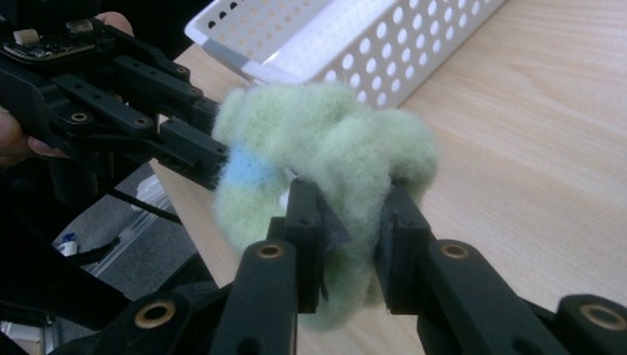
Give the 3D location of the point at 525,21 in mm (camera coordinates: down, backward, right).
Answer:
(-119, -244, 163)

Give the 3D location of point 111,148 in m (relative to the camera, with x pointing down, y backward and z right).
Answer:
(-0.012, -0.136, -0.086)

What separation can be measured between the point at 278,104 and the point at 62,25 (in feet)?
0.485

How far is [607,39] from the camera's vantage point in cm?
20.8

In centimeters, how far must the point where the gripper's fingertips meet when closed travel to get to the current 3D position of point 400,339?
10.1

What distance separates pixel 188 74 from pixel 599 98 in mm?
243

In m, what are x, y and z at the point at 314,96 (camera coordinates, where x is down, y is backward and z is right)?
(-0.023, -0.090, 0.000)

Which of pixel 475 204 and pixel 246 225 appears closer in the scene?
pixel 246 225

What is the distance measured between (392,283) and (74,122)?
0.137m

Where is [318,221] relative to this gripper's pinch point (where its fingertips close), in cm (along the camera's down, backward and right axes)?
(0.3, 3.9, -0.8)

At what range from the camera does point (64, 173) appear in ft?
0.749

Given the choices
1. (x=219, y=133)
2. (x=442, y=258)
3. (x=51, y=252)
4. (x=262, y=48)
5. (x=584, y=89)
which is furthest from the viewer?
(x=51, y=252)

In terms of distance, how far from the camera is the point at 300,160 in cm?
9.2

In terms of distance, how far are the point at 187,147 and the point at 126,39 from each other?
9.2 centimetres

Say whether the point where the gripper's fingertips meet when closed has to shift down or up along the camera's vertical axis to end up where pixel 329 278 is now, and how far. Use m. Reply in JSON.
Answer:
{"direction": "down", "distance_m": 0.021}

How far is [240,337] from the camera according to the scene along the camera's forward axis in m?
0.046

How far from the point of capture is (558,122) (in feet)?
0.631

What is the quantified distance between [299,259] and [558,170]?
6.92 inches

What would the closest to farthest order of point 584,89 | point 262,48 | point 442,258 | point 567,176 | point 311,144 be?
1. point 442,258
2. point 311,144
3. point 567,176
4. point 584,89
5. point 262,48

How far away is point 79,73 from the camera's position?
158 millimetres

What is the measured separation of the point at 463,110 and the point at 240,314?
0.727 ft

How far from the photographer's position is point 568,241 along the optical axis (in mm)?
158

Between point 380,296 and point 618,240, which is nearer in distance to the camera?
point 380,296

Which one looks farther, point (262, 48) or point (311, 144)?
point (262, 48)

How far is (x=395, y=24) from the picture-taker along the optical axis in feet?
0.655

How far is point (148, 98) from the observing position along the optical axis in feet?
0.590

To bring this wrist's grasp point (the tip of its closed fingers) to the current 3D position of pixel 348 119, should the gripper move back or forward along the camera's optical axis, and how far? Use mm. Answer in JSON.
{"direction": "back", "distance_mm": 25}
